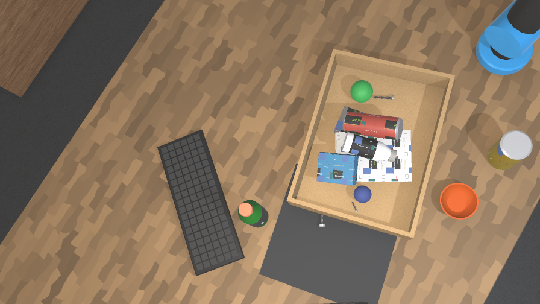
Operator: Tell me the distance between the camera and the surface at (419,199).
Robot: 44.3 inches
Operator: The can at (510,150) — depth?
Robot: 42.3 inches
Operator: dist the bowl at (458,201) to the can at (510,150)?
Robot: 6.9 inches
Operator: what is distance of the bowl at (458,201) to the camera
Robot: 46.4 inches
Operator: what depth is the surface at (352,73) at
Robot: 51.2 inches
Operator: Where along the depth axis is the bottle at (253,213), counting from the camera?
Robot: 44.6 inches
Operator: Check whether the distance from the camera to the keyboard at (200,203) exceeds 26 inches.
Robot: yes
